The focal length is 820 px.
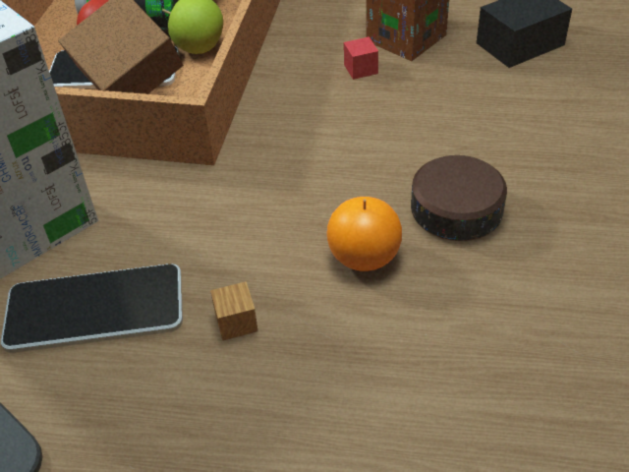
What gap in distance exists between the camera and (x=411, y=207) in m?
0.76

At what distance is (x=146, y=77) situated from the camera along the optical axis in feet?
2.68

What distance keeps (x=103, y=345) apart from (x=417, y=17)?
0.49m

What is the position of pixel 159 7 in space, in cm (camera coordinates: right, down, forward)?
(-17.7, -26.2, 93.6)

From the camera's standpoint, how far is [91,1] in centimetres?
90.7

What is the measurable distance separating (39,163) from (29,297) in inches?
4.51

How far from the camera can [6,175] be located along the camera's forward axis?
67.1 cm

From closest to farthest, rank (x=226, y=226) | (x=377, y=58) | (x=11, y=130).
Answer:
(x=11, y=130) < (x=226, y=226) < (x=377, y=58)

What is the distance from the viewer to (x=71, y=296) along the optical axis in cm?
69.7

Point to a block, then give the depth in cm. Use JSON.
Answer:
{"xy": [522, 29], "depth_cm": 88.2}

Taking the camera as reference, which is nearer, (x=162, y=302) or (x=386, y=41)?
(x=162, y=302)

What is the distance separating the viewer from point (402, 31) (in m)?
0.91

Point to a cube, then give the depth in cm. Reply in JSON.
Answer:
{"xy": [361, 58], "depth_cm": 89.3}

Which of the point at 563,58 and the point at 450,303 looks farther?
the point at 563,58

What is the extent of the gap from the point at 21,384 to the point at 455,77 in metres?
0.55

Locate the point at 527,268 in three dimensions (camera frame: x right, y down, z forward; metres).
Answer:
(0.185, 0.029, 0.708)

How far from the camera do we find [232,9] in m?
1.02

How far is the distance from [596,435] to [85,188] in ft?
1.56

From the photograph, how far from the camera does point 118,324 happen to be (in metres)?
0.68
